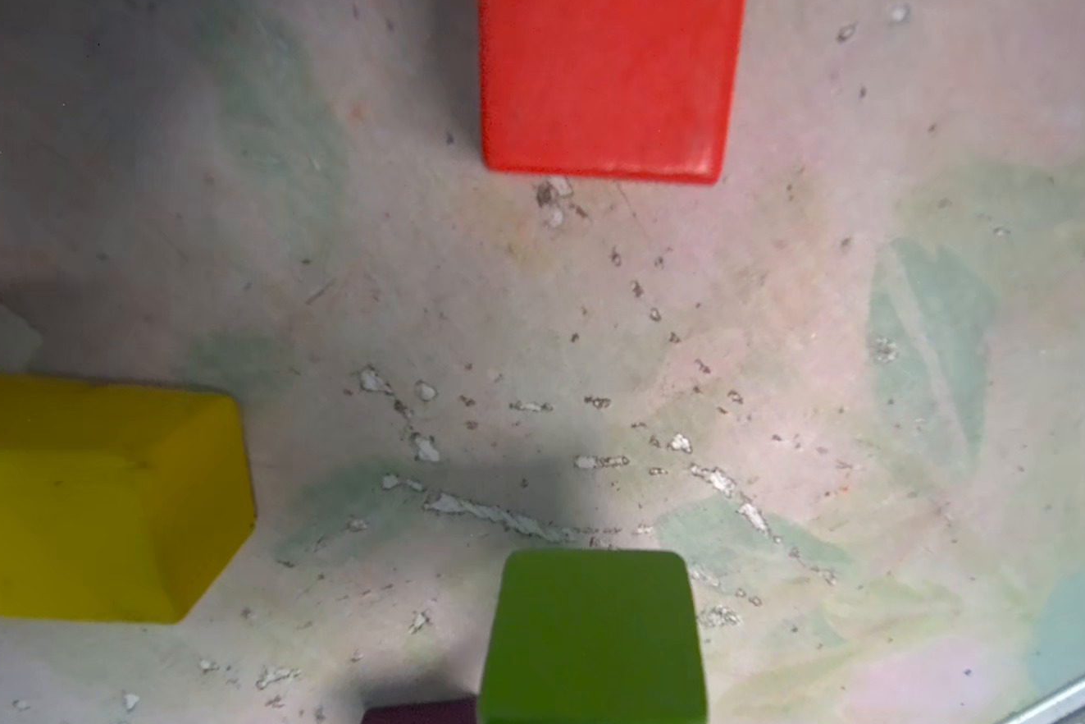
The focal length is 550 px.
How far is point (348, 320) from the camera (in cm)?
9.6
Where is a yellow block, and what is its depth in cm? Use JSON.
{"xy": [15, 492], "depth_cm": 7.6}
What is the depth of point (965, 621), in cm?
14.1
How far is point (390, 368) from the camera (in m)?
0.100
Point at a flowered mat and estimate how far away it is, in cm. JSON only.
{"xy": [1014, 357], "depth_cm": 11.1}
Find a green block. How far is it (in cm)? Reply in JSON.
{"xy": [592, 654], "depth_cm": 7.6}
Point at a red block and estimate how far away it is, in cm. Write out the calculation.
Position in the image: (608, 49)
Opposite edges: (479, 57), (738, 57)
Span in pixels = 738 - 479 = 259 px
Actual span ≈ 2.8 cm
Depth = focal length · actual span / span in pixels = 550 · 2.8 / 259 = 5.9 cm
